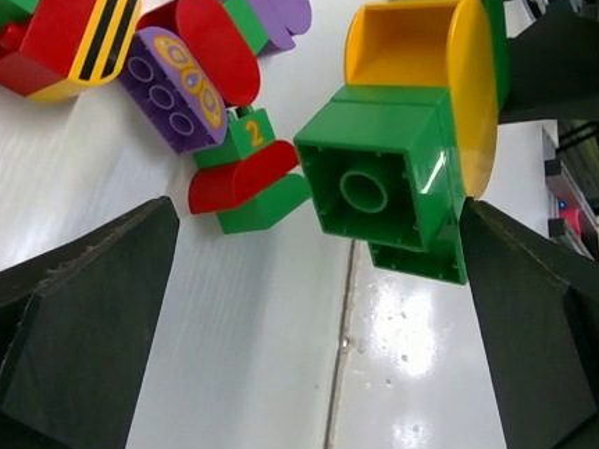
> Hit the red striped brick at (71, 21) from its left side, as seen in the image: would it move toward the picture's middle?
a) yes b) no
a)
> Suppose the arm on whichever side of the frame is closer handles the red striped brick at (71, 21). Is that the right-side arm?
a) no b) yes
a)
